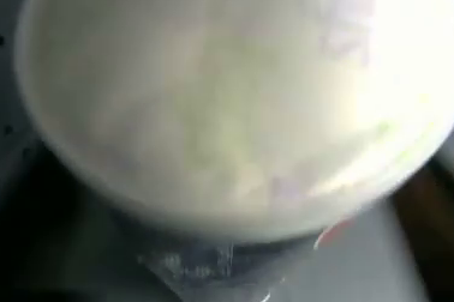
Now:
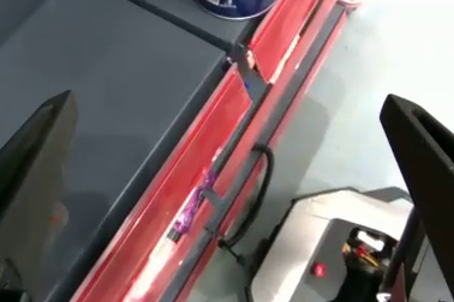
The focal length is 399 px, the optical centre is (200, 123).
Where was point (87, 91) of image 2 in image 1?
out of view
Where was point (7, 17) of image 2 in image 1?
out of view
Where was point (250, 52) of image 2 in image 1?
out of view
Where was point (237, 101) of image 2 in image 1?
out of view
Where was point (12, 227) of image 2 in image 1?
on the gripper
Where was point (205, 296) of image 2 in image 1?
out of view
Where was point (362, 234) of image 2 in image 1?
out of view
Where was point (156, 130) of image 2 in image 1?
out of view
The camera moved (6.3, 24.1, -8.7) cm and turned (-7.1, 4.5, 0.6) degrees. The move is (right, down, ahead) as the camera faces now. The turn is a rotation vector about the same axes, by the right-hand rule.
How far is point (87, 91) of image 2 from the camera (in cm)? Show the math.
In image 1: out of view, so can't triangulate
Depth by eye ≈ 26.1 cm
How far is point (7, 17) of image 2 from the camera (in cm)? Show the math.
In image 1: out of view, so can't triangulate
Depth by eye ≈ 28.4 cm
